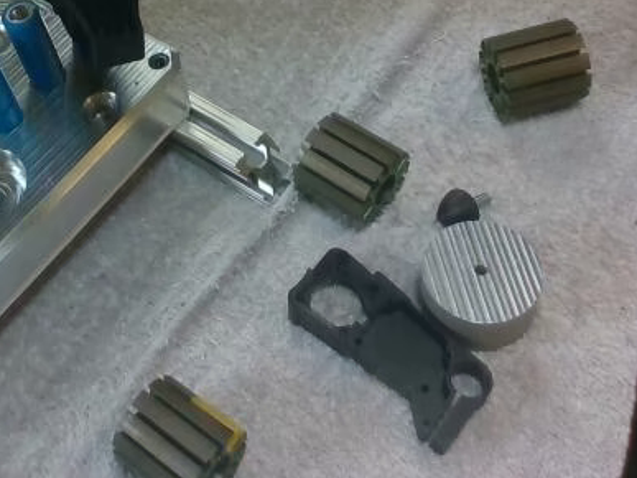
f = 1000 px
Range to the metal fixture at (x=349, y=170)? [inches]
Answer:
about 17.7 inches
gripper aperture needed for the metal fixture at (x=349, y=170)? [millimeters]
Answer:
about 45 millimeters
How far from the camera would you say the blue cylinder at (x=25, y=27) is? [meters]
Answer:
about 0.443 meters
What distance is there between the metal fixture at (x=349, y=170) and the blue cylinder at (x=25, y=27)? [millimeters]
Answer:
about 158 millimeters
